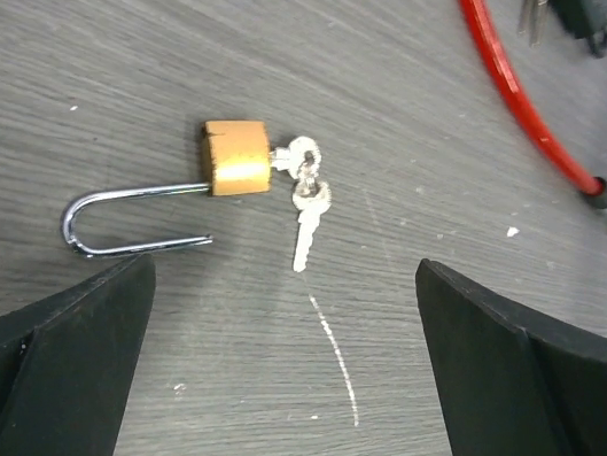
1. how far the small brass padlock at (236, 157) from gripper fingers
Roughly 5.1 cm.
